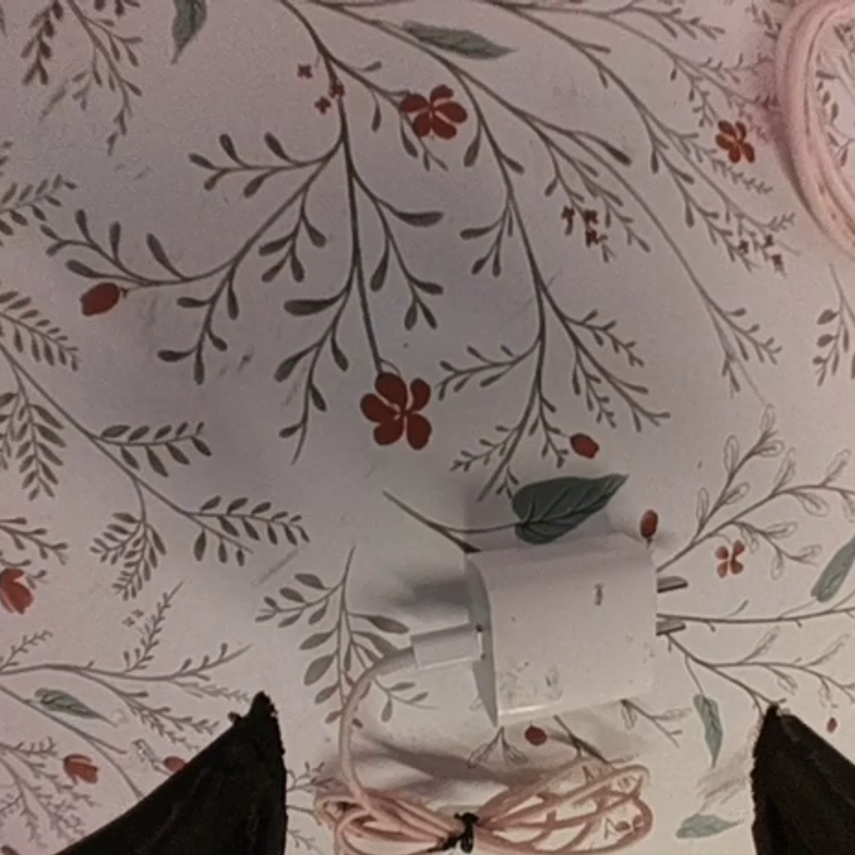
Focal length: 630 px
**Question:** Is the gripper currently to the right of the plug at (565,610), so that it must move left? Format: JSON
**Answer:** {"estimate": false}

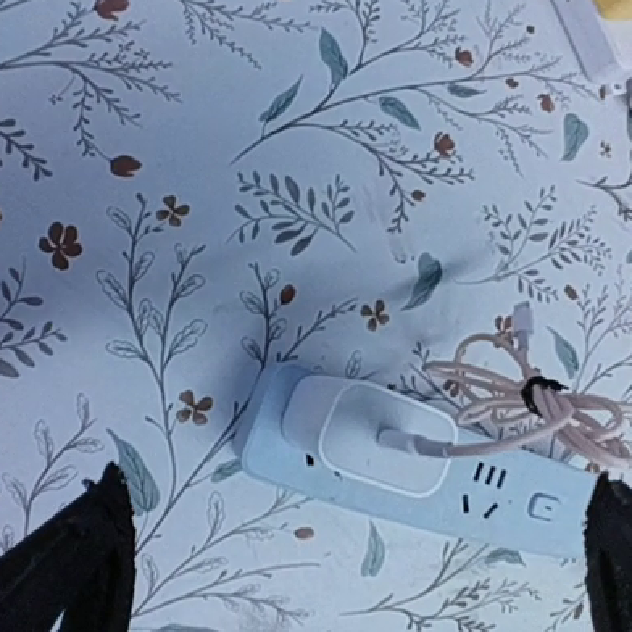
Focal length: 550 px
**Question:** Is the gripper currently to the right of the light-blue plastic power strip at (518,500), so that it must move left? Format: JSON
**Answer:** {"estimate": false}

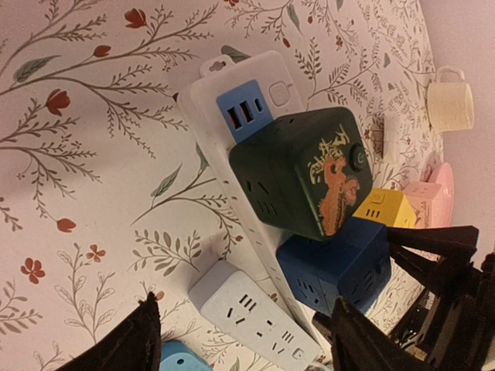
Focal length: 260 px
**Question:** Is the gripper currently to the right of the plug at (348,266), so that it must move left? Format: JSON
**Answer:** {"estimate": false}

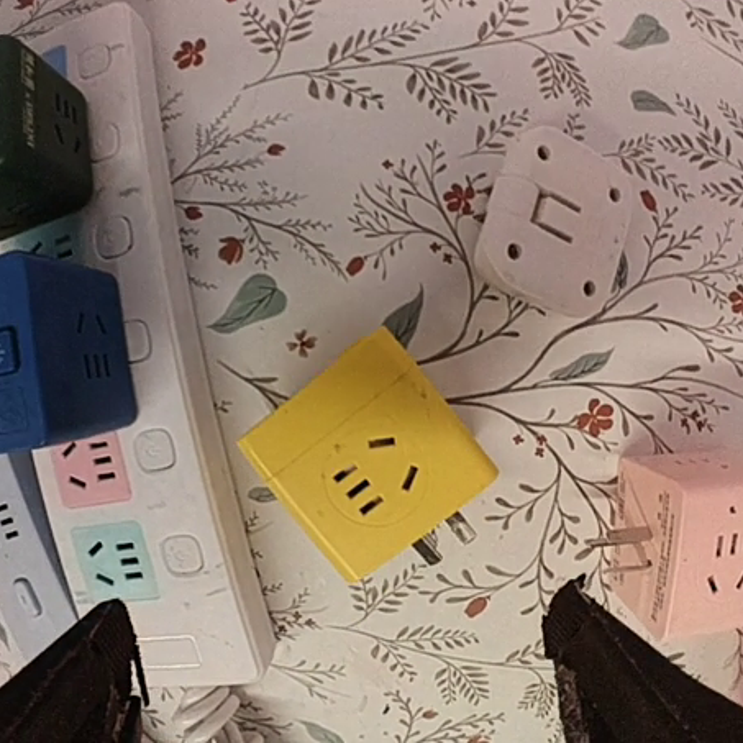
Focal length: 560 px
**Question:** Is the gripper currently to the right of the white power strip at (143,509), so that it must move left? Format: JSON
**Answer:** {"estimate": true}

